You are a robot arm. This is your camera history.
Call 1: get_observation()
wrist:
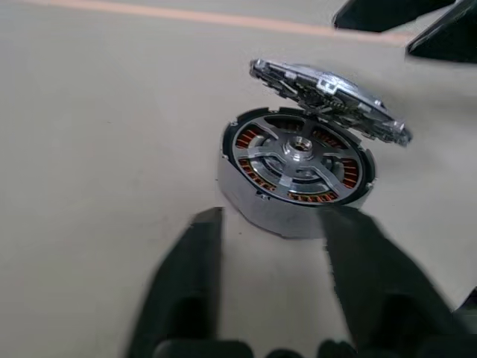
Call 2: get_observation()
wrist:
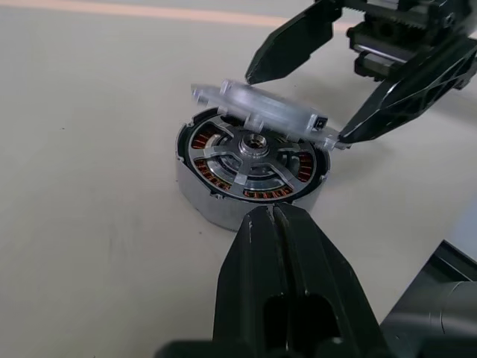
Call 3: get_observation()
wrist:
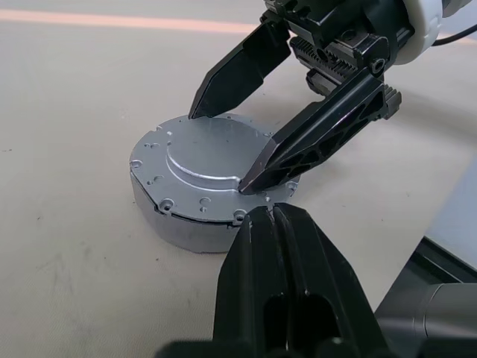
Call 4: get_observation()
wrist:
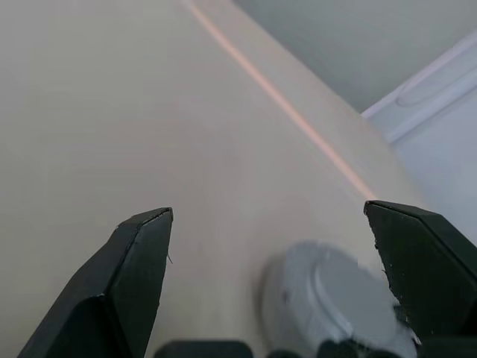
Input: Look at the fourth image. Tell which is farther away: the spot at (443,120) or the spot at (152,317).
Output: the spot at (443,120)
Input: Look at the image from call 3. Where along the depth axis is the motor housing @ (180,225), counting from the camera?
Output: 133 millimeters
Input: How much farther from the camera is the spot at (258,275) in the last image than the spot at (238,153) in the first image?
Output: 30 millimeters
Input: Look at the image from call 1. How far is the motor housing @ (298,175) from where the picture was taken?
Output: 149 millimeters
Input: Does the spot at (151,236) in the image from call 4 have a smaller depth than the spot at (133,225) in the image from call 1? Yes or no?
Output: yes
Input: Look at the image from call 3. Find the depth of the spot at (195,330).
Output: 123 millimeters
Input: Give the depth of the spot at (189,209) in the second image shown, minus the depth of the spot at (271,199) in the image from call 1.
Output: 25 millimeters
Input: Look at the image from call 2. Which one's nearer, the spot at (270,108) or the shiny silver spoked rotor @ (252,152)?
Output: the spot at (270,108)
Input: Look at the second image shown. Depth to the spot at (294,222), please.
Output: 79 millimeters
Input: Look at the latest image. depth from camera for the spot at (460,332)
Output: 62 millimeters
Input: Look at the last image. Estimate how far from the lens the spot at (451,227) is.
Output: 72 millimeters
